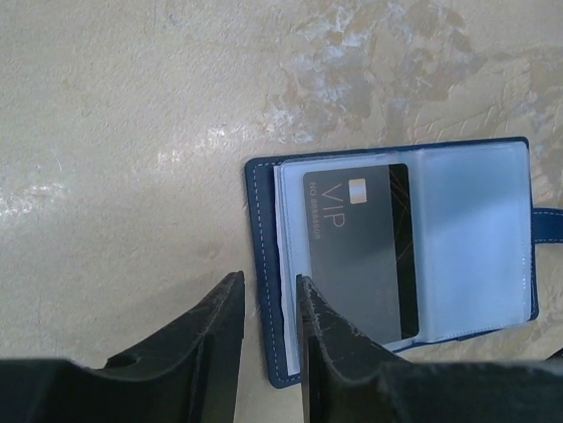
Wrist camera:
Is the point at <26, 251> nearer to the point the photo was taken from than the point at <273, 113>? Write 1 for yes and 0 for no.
1
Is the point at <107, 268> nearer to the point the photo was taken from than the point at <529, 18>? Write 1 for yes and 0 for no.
1
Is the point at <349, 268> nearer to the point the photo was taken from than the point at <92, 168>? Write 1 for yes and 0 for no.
0
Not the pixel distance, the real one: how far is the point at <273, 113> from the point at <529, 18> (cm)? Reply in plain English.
Just about 16.2 centimetres.
